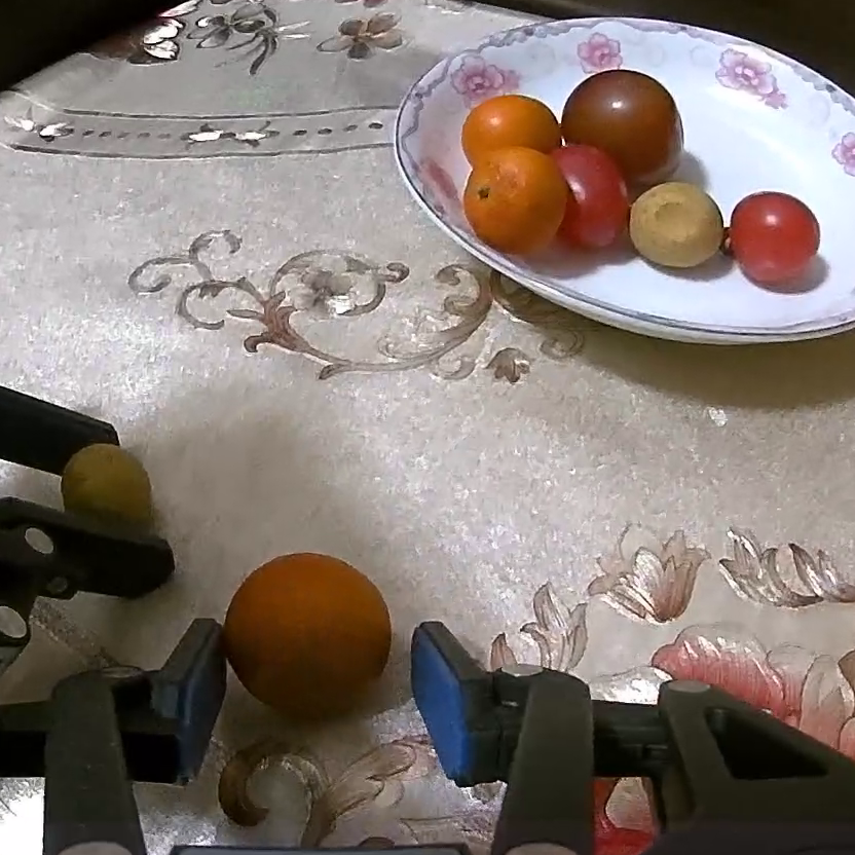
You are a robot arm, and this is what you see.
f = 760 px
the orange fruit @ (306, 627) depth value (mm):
131
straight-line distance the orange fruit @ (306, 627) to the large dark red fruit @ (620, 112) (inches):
7
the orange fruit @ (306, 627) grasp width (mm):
30
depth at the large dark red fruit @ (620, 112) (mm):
209
